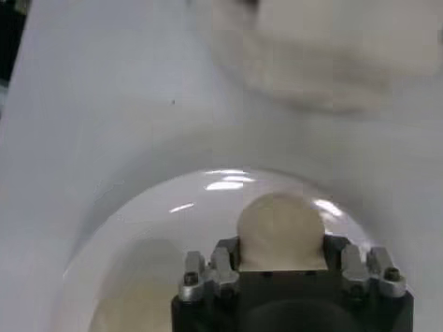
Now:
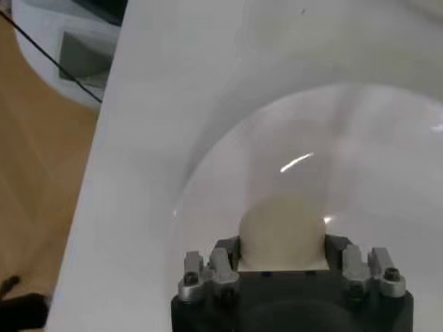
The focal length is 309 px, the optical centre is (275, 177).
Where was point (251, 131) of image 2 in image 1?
[124, 221]
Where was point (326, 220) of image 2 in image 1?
hidden
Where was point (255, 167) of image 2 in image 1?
[132, 254]
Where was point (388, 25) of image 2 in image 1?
[248, 112]
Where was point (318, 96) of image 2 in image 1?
[183, 184]
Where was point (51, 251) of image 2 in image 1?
out of view
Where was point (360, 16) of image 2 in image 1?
[223, 106]
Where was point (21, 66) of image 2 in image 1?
out of view
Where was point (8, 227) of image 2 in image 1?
out of view
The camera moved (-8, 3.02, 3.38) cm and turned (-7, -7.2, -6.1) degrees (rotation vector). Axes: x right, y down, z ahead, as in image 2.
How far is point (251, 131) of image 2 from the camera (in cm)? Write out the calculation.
Same point in image 1: (124, 221)
Lens distortion: small
With the camera's turn undone = (124, 221) rotated by (7, 7.2, 6.1) degrees = (169, 168)
Disparity in x = 169 - 251 = -82 px
Pixels from centre = 169 - 275 = -106 px
Depth = (focal length * move right - pixels from centre * move ahead) / disparity = (309 * (-8) - (-106) * 3.38) / (-82) = (-2472 - (-358.28)) / (-82) = -2113.72 / (-82) = 25.8 cm
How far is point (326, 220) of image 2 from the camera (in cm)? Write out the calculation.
Same point in image 1: hidden, so can't triangulate
Estimated depth: about 26.8 cm
